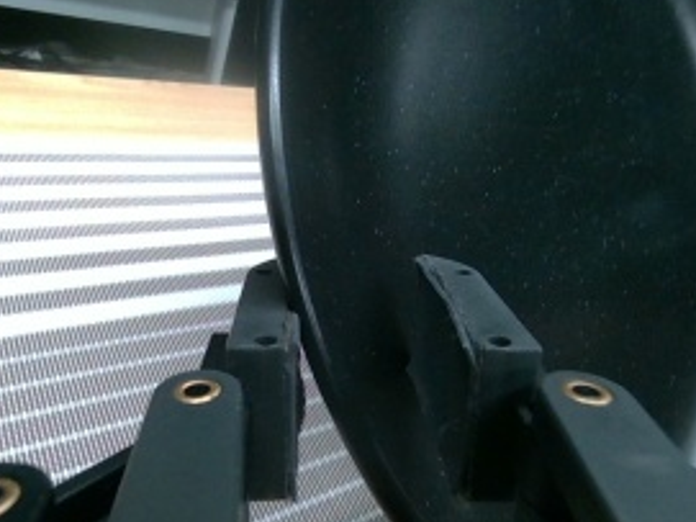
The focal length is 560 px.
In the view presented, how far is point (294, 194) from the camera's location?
9.6 cm

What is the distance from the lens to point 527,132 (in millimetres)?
173

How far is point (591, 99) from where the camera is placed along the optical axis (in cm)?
18.9

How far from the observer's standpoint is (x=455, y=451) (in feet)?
0.261

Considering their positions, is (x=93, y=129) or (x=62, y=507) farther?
(x=93, y=129)

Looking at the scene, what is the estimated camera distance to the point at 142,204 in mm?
291

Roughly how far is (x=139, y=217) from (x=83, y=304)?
71 millimetres

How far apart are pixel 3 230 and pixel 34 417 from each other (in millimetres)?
104

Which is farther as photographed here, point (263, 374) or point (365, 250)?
point (365, 250)

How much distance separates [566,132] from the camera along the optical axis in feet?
0.597

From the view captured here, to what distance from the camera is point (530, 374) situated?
7.5cm

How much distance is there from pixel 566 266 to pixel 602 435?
0.116 metres

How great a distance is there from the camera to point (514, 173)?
168 mm

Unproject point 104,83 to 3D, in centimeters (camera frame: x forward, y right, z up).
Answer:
(38.8, -17.5, 12.7)

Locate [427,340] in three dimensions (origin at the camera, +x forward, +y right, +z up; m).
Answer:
(0.096, 0.013, -0.014)

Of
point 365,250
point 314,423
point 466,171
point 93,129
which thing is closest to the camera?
point 365,250

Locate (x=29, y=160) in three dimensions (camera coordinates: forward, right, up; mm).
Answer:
(286, -170, 54)

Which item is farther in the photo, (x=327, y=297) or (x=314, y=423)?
(x=314, y=423)

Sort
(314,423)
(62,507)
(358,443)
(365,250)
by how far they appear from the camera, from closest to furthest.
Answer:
(62,507), (358,443), (365,250), (314,423)

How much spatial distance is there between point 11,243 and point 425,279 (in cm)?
21.2

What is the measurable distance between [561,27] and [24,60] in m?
1.917

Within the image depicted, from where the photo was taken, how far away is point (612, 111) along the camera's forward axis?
193 millimetres

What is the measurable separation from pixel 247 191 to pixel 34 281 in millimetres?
144
